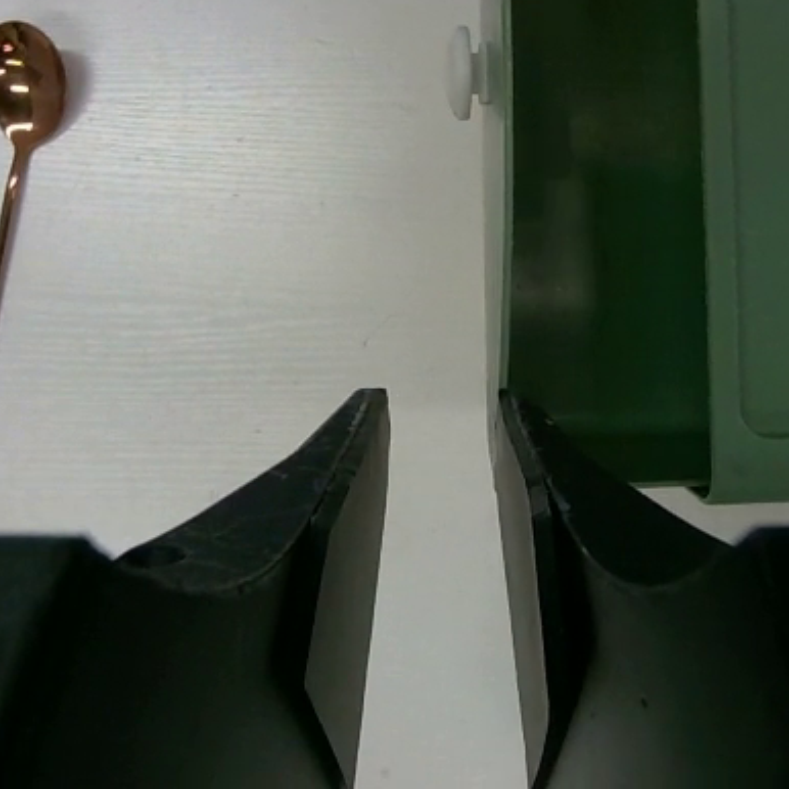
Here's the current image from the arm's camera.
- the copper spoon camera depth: 0.348 m
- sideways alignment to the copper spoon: left by 0.182 m
